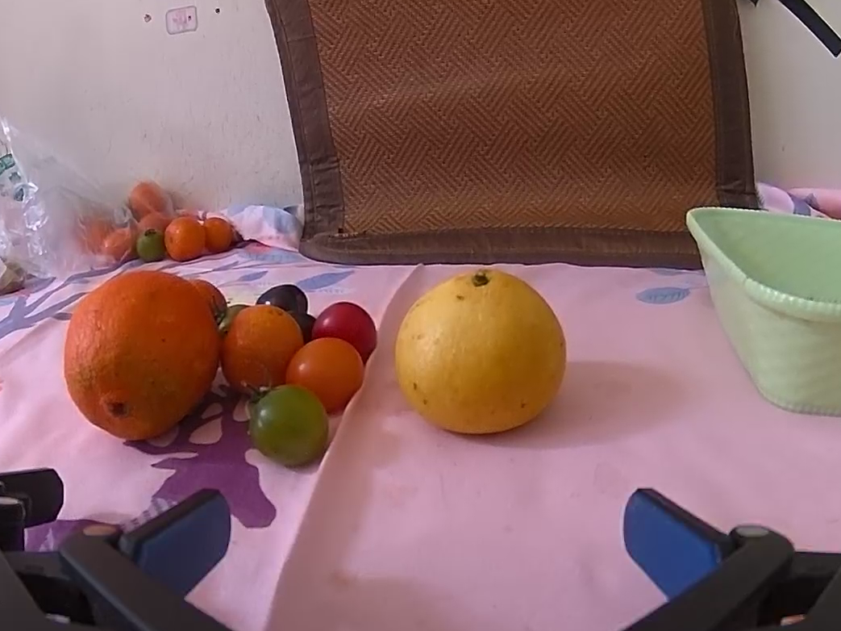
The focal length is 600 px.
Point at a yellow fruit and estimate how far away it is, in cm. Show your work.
Position in the image: (480, 345)
Endpoints: (403, 393), (555, 317)
Apparent span = sqrt((555 - 403)**2 + (393 - 317)**2) = 170 px
Physical span ~ 6.1 cm
Depth = focal length * physical span / apparent span = 600 * 6.1 / 170 = 21.5 cm
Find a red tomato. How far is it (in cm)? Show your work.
Position in the image: (351, 323)
Endpoints: (320, 314), (376, 340)
Apparent span = sqrt((376 - 320)**2 + (340 - 314)**2) = 62 px
Physical span ~ 2.8 cm
Depth = focal length * physical span / apparent span = 600 * 2.8 / 62 = 27.1 cm
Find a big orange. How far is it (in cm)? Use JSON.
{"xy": [140, 356], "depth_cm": 20.5}
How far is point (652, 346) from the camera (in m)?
0.284
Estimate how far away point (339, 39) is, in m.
0.457
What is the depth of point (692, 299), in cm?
34.0
